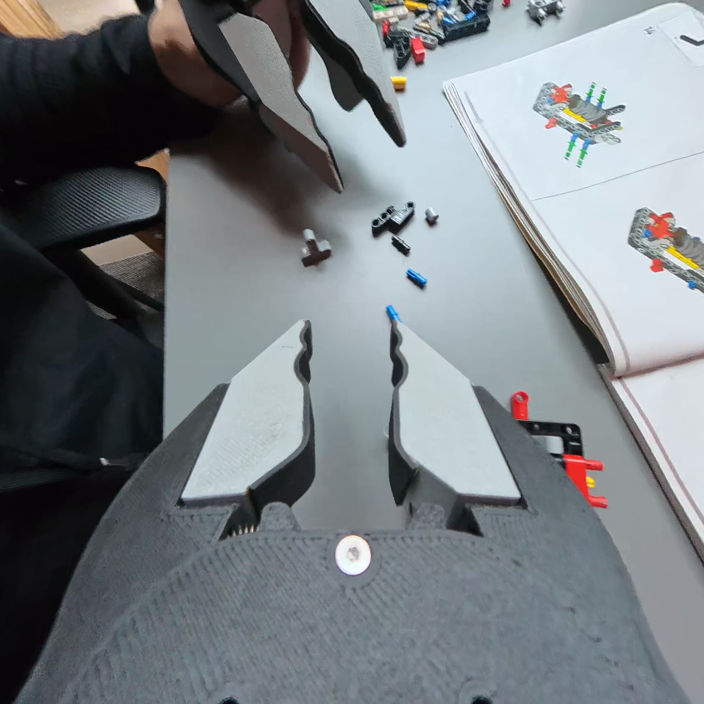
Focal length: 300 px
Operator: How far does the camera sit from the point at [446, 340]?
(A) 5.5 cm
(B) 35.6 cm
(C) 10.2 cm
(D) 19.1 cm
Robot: D
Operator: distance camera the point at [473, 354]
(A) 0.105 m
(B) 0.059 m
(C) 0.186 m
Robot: C
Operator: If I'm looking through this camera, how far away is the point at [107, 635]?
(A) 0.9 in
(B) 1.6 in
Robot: B
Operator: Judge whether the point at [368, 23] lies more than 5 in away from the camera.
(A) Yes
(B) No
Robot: A
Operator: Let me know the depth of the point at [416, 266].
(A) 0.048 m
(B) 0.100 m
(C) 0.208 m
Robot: C
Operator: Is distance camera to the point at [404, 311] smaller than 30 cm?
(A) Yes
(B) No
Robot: A
